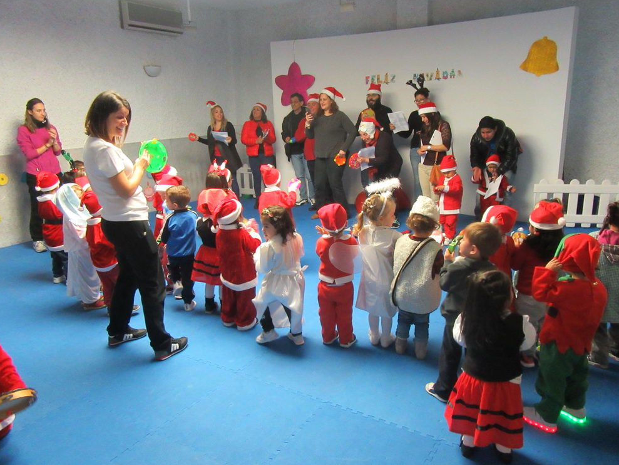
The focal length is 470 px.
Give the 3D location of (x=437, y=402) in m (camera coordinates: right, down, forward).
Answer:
(0.71, 0.95, 2.60)

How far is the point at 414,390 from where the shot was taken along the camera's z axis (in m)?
2.71

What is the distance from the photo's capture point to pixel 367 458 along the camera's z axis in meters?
2.24

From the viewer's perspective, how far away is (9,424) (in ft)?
8.10

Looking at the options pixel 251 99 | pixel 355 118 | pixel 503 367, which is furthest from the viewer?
pixel 251 99

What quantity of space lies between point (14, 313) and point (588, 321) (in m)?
4.29

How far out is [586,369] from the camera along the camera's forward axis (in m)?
2.27

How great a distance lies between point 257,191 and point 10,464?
228 inches

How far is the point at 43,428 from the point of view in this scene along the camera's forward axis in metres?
2.57

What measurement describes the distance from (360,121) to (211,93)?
10.8 feet

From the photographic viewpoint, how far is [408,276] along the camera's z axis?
284 centimetres

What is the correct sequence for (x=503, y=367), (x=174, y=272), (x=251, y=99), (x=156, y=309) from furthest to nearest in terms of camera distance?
(x=251, y=99) > (x=174, y=272) > (x=156, y=309) > (x=503, y=367)

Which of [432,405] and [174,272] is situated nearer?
[432,405]

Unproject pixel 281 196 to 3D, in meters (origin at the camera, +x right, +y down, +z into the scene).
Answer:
(-0.26, -0.33, 4.30)

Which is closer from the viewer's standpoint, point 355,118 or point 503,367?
point 503,367

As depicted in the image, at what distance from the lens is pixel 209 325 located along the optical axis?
12.1 feet

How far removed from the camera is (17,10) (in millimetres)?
5838

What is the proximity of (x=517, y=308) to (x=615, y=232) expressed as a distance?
27.1 inches

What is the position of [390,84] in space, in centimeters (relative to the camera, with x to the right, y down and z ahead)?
(118, -215, 683)

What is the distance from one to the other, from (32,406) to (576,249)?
304cm

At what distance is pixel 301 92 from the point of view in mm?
7681

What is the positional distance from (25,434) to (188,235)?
1.76 metres

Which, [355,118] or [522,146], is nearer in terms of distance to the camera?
[522,146]
